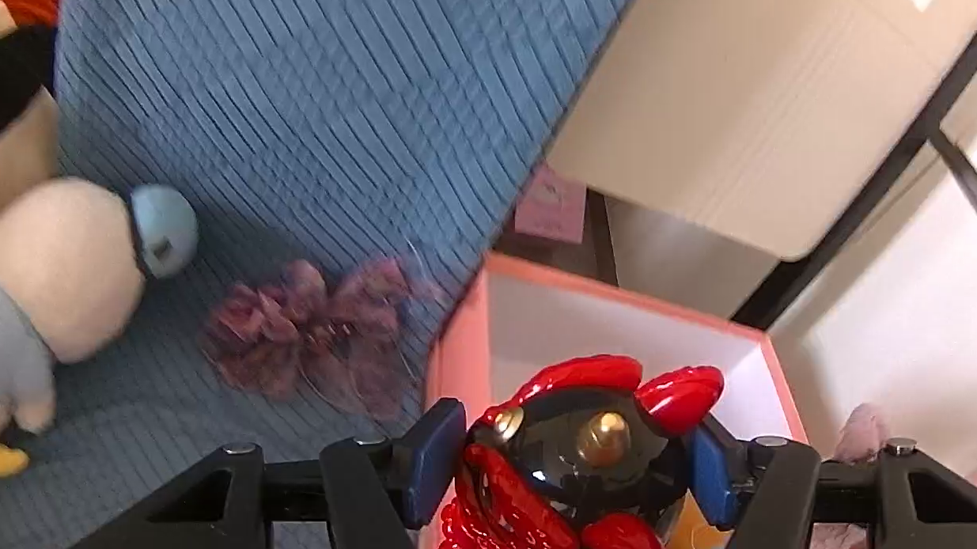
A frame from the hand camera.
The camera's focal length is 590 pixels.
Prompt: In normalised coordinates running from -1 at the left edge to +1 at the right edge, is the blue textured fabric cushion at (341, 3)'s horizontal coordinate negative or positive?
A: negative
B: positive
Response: A: negative

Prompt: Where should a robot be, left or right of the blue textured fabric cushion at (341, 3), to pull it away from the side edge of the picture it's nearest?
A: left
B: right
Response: B: right

